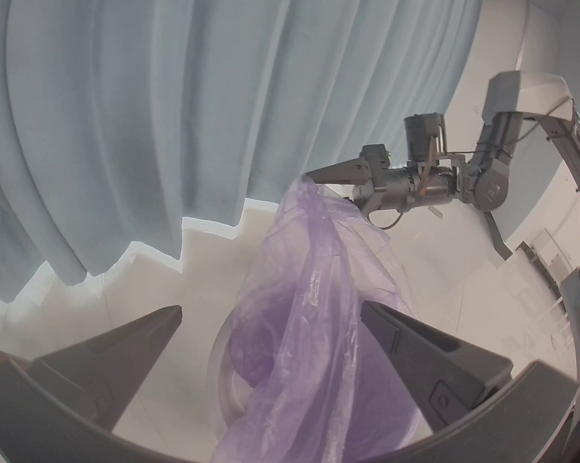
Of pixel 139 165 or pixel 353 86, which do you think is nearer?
pixel 139 165

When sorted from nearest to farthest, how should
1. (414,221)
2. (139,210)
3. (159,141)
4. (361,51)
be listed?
(159,141) → (139,210) → (361,51) → (414,221)

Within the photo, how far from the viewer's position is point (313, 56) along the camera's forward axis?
34.0 cm

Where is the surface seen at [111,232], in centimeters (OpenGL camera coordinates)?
(-36.7, -1.2, -29.7)

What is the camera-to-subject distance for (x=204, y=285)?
0.413 metres

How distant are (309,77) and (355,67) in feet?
0.658

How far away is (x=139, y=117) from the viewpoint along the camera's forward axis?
18.6 cm

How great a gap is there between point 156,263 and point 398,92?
3.769 feet

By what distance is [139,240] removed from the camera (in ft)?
1.264

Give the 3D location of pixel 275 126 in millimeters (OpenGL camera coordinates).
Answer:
(-34, 278, -461)

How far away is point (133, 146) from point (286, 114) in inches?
14.43

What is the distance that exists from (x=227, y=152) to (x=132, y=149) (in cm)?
19.5

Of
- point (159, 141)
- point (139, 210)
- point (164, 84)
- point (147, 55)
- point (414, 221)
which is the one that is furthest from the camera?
point (414, 221)

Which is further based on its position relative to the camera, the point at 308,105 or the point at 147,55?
the point at 308,105

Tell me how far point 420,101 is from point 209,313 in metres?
1.560

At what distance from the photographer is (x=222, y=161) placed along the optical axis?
38.9cm

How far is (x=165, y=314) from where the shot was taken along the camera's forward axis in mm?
78

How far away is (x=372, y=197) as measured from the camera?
0.211 meters

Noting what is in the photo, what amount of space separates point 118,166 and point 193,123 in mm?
171

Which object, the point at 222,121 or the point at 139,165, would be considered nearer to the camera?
the point at 139,165

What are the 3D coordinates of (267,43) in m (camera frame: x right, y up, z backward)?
(-0.028, 0.317, -0.232)

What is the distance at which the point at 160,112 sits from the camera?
187 mm

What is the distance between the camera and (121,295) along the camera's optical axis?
0.317 m
